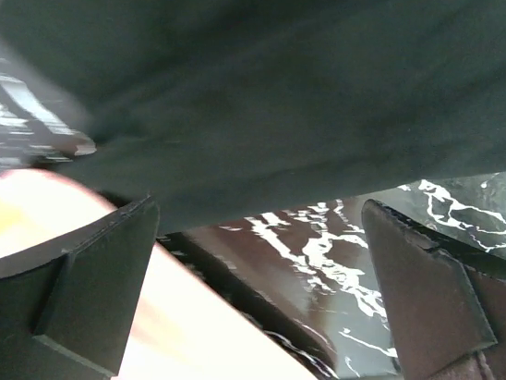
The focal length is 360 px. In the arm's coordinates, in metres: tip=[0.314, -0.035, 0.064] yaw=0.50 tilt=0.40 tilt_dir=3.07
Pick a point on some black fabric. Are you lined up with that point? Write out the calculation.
Black fabric: at (256, 75)
Going straight down, the gripper lands at: (297, 135)
Gap right in the image ≈ -0.024 m
Gap up in the image ≈ 0.031 m
Image right, in the arm's axes = (cos(yaw), sin(yaw)) = (cos(0.50), sin(0.50)) = (0.878, 0.479)
Image up, in the arm's axes = (-sin(yaw), cos(yaw)) = (-0.479, 0.878)
Move = gap right * image right + gap up * image up = -0.024 * (0.878, 0.479) + 0.031 * (-0.479, 0.878) = (-0.036, 0.016) m
New position = tip + move = (0.314, -0.035) + (-0.036, 0.016) = (0.278, -0.019) m
Distance to move = sqrt((-0.036)^2 + 0.016^2) = 0.039 m
Lined up (within 0.02 m)? 0.039 >= 0.02, so no
